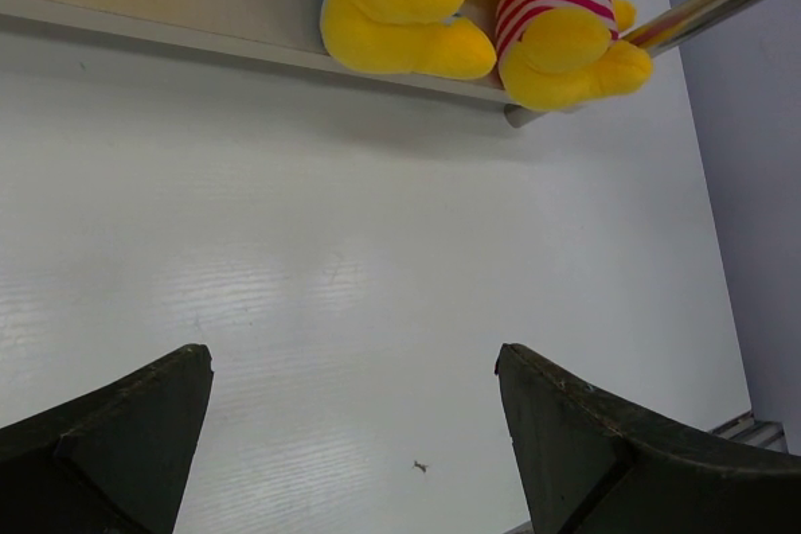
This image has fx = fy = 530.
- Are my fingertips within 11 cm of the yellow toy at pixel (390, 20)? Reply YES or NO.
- NO
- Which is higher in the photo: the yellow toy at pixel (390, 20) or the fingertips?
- the yellow toy at pixel (390, 20)
